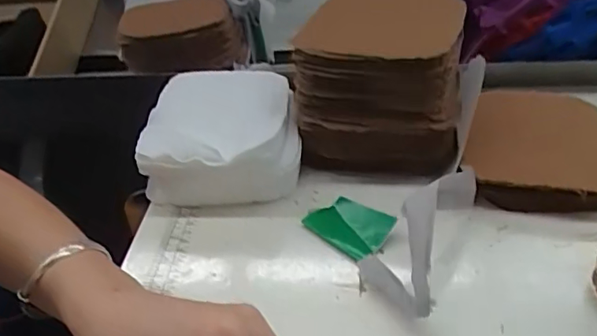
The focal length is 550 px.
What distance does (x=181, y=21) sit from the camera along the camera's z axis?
596 mm

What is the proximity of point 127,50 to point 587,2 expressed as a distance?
47.8 cm

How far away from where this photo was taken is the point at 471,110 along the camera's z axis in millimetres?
432

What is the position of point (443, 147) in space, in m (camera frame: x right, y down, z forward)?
(0.117, -0.017, 0.446)

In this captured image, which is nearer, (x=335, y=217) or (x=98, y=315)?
(x=98, y=315)

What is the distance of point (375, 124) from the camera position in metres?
0.43

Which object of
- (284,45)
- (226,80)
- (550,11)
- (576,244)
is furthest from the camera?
(284,45)

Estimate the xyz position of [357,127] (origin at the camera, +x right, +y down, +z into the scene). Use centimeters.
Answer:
(4.6, -3.2, 43.3)

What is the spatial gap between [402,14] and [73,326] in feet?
1.42

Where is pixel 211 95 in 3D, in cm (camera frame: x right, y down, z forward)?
(-7.8, -6.5, 49.1)

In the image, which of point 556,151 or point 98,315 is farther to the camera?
point 556,151

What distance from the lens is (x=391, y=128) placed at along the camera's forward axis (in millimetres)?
429

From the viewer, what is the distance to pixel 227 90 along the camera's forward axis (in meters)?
0.49

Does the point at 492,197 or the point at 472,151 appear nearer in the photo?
the point at 492,197

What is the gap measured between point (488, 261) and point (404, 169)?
0.11 meters

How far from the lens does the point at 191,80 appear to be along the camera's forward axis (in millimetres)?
513

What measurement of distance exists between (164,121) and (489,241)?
10.62 inches

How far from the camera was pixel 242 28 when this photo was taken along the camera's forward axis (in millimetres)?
655

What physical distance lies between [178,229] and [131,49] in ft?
0.88

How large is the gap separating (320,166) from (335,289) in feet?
0.46

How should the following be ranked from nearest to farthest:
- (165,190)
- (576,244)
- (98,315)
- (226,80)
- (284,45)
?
(98,315), (576,244), (165,190), (226,80), (284,45)

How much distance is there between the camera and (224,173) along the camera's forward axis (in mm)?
411

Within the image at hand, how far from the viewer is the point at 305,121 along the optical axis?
0.45 metres
